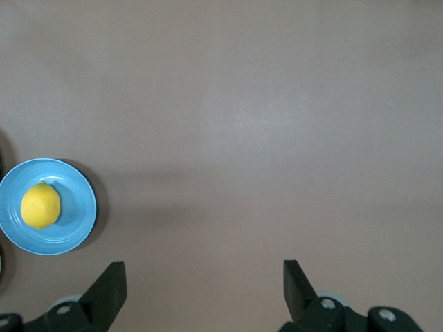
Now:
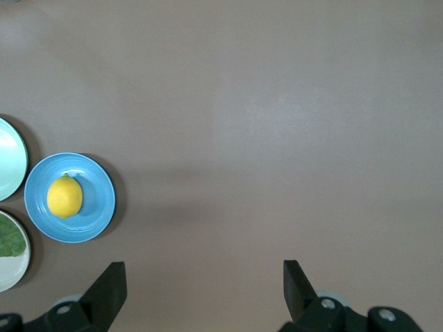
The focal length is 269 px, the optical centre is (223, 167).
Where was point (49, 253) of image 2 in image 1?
[22, 266]
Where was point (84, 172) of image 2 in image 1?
[62, 179]
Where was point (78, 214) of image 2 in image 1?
[56, 223]
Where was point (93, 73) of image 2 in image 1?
[73, 74]
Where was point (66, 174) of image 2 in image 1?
[43, 181]
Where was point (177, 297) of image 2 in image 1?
[162, 310]
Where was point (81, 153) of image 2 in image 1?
[59, 159]
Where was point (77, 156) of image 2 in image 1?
[55, 162]
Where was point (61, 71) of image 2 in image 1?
[38, 71]
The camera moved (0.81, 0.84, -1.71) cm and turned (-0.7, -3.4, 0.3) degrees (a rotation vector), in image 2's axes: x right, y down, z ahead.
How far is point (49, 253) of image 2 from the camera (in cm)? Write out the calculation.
In image 1: (22, 266)
Lens distortion: small
With the camera's turn undone = (22, 266) rotated by (0.7, 3.4, -0.3) degrees = (47, 259)
Shift in y = 259 − 253 = 6 px, too small to triangulate
Estimated depth ≈ 60.7 cm
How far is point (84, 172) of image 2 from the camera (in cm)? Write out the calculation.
In image 1: (62, 179)
Lens distortion: small
With the camera's turn undone = (62, 179) rotated by (0.7, 3.4, -0.3) degrees = (83, 176)
Shift in y = 176 − 172 = 4 px, too small to triangulate
Estimated depth ≈ 57.6 cm
